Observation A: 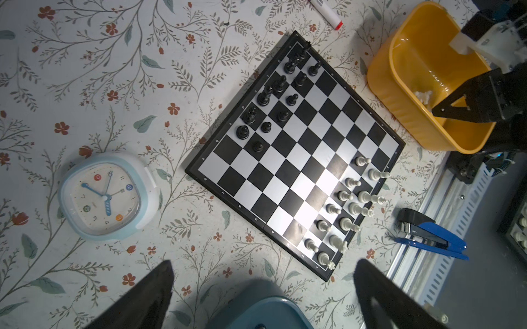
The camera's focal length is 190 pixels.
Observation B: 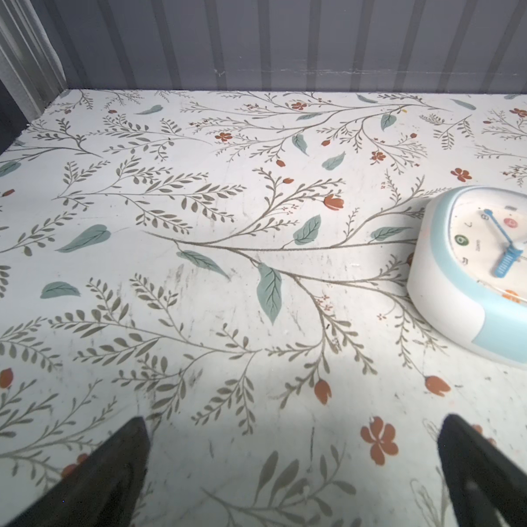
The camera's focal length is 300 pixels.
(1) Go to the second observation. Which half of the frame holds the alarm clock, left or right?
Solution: right
